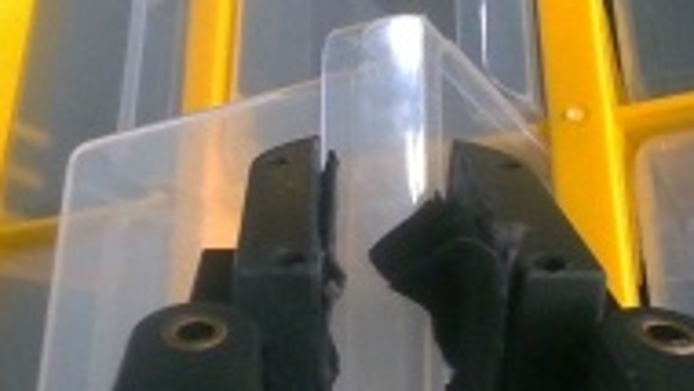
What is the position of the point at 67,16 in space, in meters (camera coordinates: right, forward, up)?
(-0.094, 0.261, 0.060)

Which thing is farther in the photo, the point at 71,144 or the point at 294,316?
the point at 71,144

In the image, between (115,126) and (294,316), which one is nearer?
(294,316)

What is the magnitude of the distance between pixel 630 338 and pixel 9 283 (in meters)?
0.207

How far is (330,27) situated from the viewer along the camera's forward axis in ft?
0.656

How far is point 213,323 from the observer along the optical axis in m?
0.074

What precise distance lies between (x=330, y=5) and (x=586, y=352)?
0.466 feet

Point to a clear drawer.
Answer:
[367,232]

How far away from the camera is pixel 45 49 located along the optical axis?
262mm

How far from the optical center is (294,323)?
8.1 cm

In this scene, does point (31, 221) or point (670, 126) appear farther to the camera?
point (31, 221)

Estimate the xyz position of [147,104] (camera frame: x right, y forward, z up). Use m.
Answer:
(-0.054, 0.210, 0.025)

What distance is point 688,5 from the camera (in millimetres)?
157

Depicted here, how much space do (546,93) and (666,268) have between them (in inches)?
1.57

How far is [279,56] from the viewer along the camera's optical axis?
8.08 inches

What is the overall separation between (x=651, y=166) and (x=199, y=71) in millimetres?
115

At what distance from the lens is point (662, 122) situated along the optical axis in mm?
151

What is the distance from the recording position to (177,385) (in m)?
0.066
